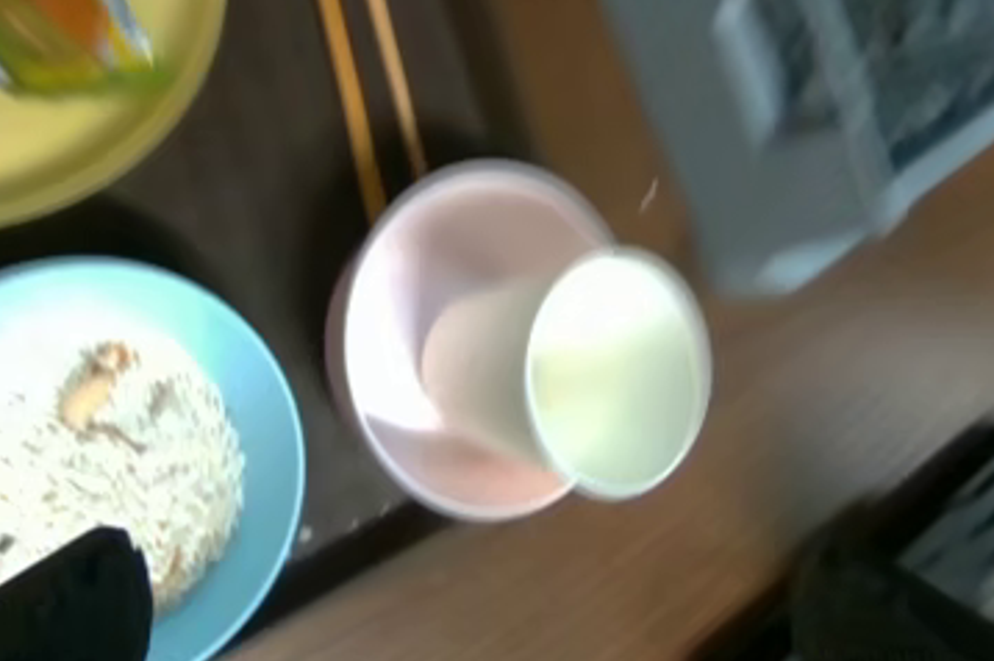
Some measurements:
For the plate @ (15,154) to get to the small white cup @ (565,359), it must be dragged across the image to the right.
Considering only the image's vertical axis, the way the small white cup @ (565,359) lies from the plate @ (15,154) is down.
